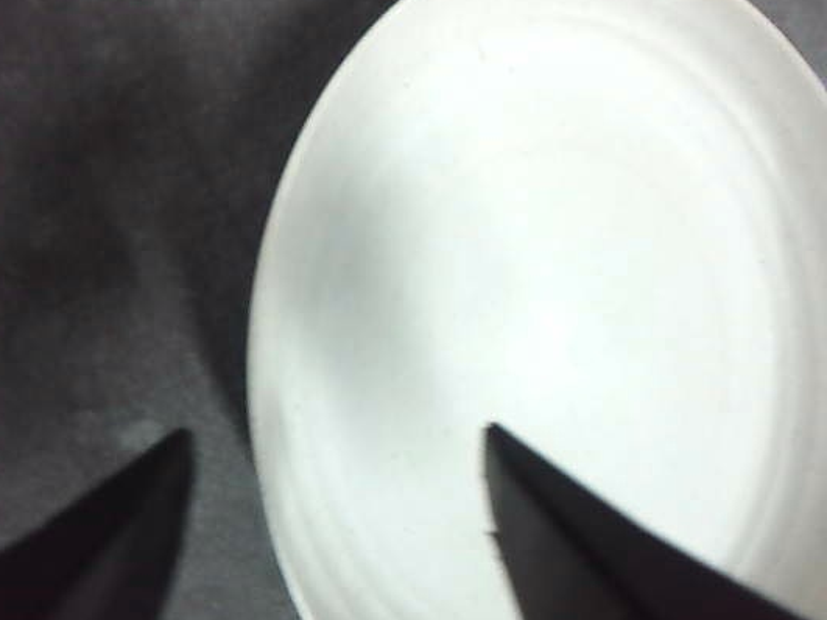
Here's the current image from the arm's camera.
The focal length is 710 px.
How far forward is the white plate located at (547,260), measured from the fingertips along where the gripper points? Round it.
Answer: 8 cm
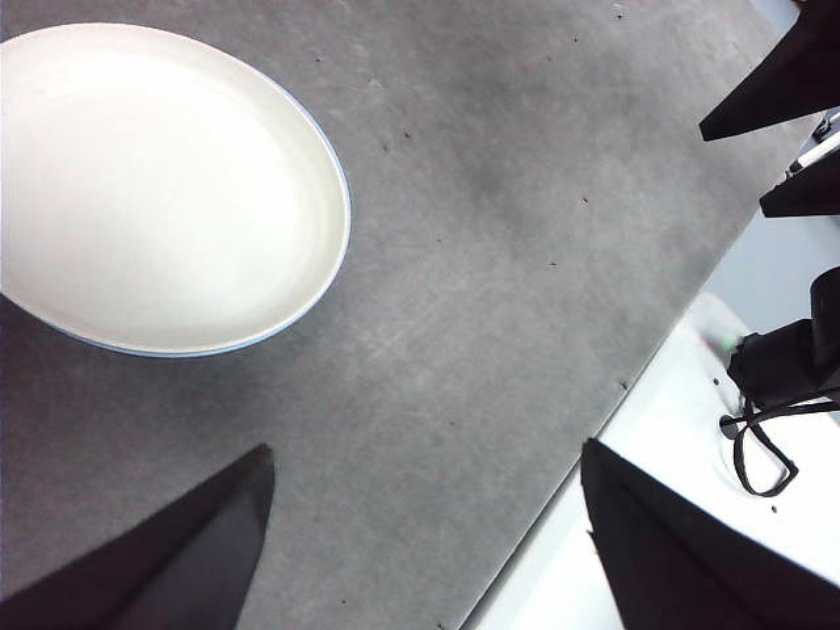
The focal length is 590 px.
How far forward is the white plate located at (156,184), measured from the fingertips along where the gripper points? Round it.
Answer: 24 cm
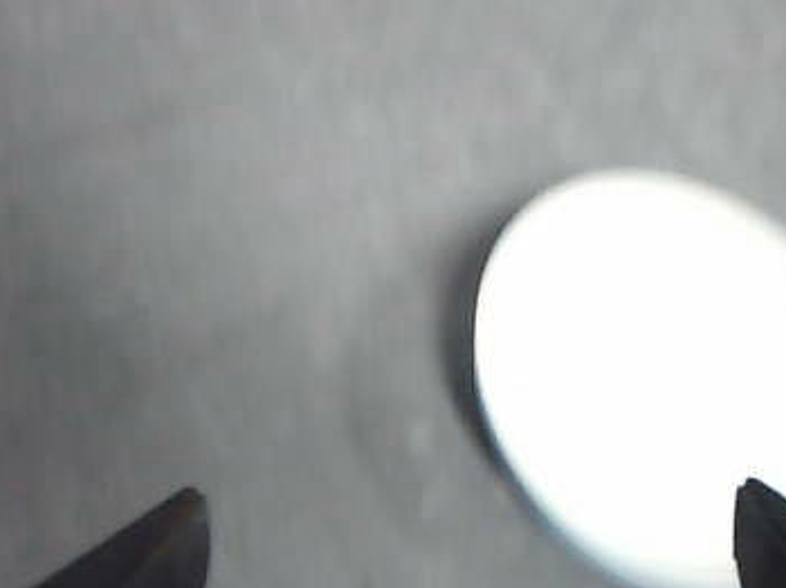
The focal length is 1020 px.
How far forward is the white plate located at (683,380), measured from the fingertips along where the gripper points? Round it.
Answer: 33 cm
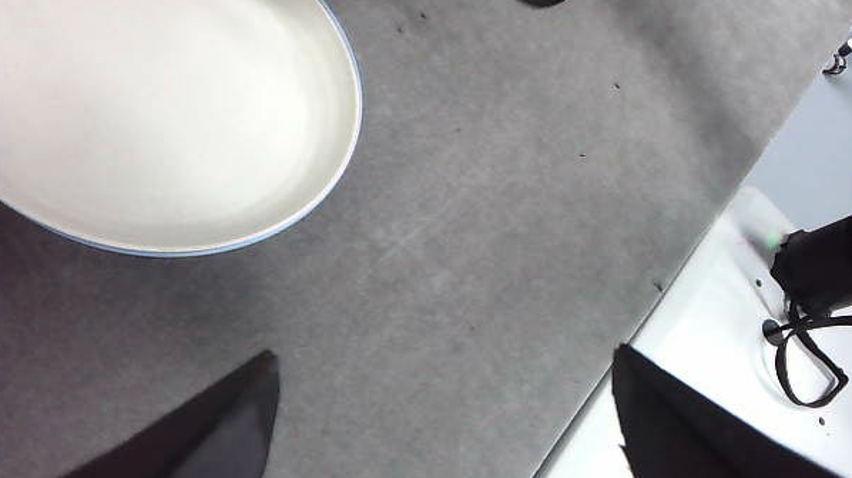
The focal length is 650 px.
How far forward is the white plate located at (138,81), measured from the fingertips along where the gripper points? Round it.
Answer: 23 cm
